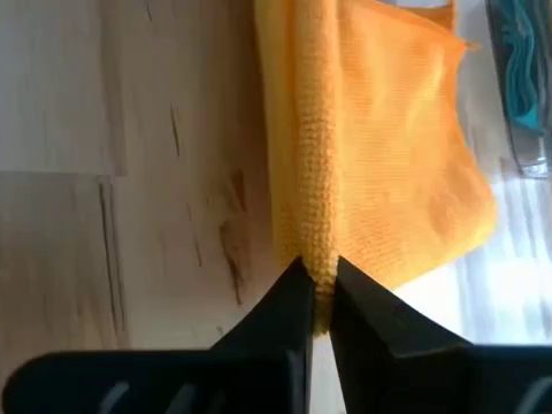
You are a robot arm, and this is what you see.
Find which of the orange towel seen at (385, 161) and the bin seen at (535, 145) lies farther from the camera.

bin

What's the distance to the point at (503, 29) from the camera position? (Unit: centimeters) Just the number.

34.8

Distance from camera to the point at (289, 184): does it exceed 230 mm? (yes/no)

No

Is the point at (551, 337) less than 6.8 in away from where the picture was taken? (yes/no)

No

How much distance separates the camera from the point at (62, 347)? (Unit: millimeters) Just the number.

100

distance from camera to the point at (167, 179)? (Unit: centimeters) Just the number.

12.5

